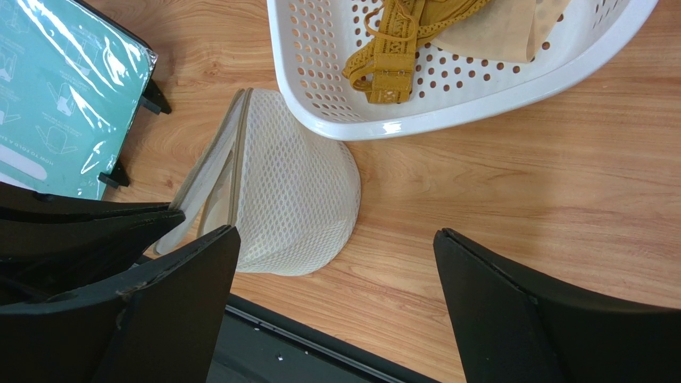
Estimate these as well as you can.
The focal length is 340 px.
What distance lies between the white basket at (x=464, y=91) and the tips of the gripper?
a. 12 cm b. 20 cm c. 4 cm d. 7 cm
b. 20 cm
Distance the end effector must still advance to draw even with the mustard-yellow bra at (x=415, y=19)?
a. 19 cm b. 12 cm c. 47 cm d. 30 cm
a. 19 cm
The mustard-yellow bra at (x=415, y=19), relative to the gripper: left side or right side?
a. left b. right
b. right
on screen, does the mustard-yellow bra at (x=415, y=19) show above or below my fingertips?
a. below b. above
b. above
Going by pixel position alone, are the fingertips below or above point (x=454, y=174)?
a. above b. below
b. below
